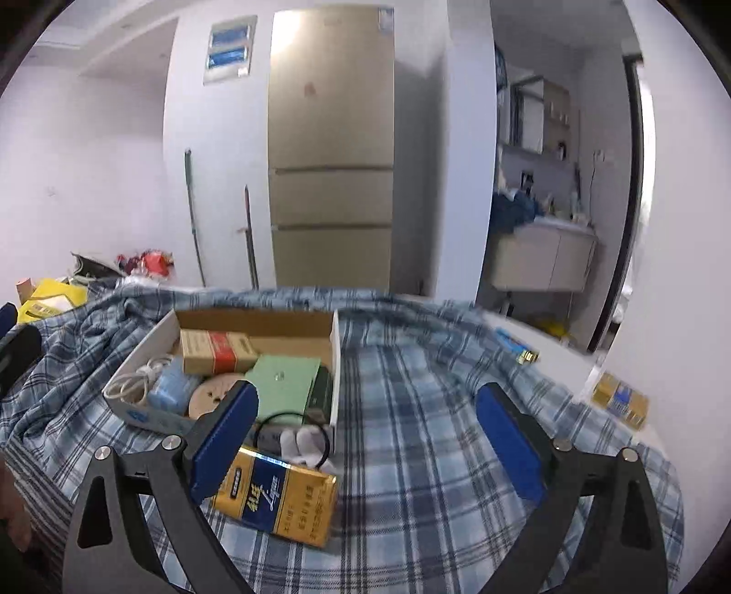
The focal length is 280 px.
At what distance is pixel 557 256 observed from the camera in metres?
1.304

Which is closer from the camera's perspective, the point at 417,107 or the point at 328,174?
the point at 328,174

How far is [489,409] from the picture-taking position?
0.093 metres

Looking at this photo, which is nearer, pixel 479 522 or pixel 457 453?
pixel 479 522

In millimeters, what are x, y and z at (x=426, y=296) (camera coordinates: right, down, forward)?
(342, -47, 1540)

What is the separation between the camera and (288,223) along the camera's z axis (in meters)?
1.140

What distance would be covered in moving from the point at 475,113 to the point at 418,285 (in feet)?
3.468

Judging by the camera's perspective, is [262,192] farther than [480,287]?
No

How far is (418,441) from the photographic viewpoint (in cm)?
22.6

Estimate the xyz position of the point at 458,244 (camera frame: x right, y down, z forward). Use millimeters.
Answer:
(455, -292, 1283)

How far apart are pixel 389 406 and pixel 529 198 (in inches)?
54.57

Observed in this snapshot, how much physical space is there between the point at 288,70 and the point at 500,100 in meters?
1.279

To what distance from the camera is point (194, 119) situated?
4.099 ft

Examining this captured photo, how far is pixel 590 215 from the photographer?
1412 mm

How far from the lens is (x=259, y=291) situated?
19.35 inches

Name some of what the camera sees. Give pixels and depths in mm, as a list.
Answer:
- yellow-and-blue pack (279, 501): 143 mm

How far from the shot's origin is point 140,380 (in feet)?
0.712

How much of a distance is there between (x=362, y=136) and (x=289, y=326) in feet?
3.132
